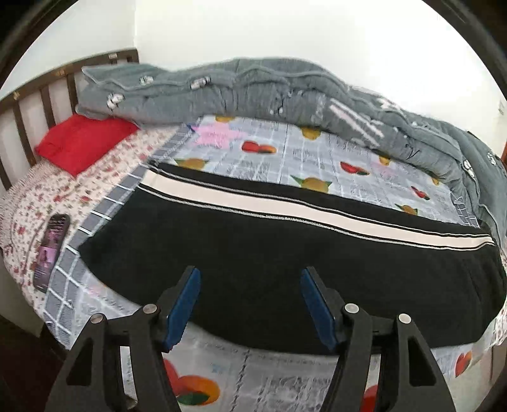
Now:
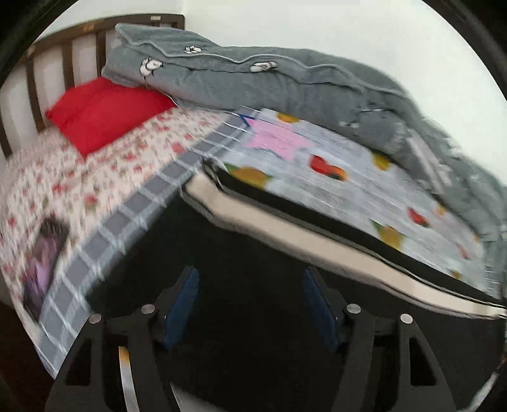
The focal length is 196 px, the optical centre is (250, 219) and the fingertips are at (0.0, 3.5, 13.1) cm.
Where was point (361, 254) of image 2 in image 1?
[281, 202]
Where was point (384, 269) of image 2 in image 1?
[308, 210]
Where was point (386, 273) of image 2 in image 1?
[309, 213]
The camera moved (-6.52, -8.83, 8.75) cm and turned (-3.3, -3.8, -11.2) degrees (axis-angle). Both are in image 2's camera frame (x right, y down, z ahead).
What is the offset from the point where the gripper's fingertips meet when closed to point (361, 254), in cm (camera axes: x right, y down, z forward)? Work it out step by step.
Same point in image 1: (281, 202)
Lens distortion: too large to triangulate
Depth by eye ≈ 20.6 cm
Right of the camera ≈ 13.4 cm
Down from the camera ≈ 4.3 cm
Offset = (right, down, depth) - fingertips = (13.4, 4.3, 20.6) - (0.0, 3.5, 13.1) = (13.4, 0.8, 7.5) cm
If I closed now, would that point be between the fingertips? no
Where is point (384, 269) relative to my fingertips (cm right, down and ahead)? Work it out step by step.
Same point in image 1: (308, 210)
Lens distortion: too large to triangulate
Depth by eye ≈ 19.6 cm
Right of the camera ≈ 16.7 cm
Down from the camera ≈ 6.2 cm
Offset = (right, down, depth) - fingertips = (16.7, 6.2, 19.6) - (0.0, 3.5, 13.1) = (16.7, 2.7, 6.5) cm
If I closed now, would that point be between the fingertips? no
